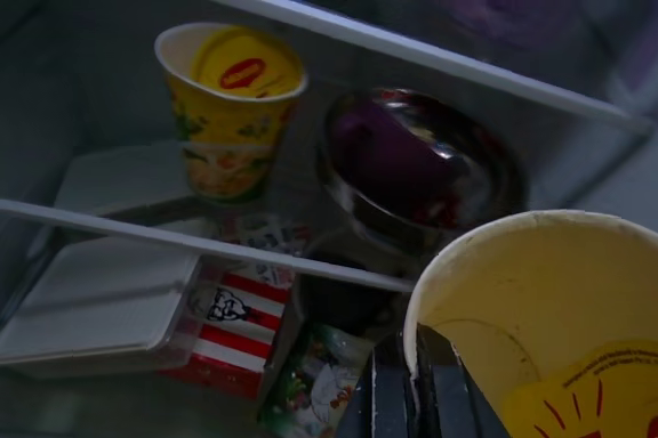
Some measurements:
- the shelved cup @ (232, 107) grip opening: 96 mm
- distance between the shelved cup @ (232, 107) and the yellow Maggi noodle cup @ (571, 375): 271 mm
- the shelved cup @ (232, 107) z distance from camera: 313 mm
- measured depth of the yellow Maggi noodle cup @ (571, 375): 144 mm
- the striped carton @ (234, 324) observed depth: 508 mm
